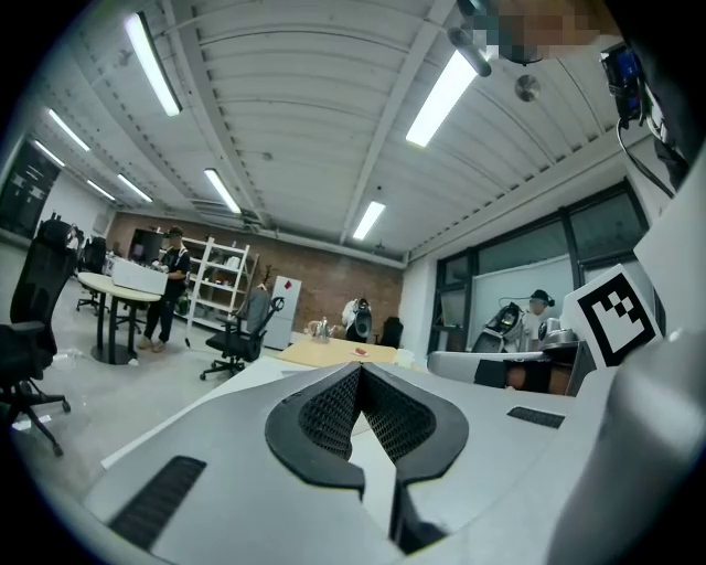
| depth at the spot at (206, 236) | 3.16 m |
| camera-to-spot at (420, 315) distance | 3.38 m |
| the spot at (264, 204) distance from viewpoint | 3.08 m |
| direct distance the spot at (264, 204)–the spot at (307, 222) | 1.02 m |
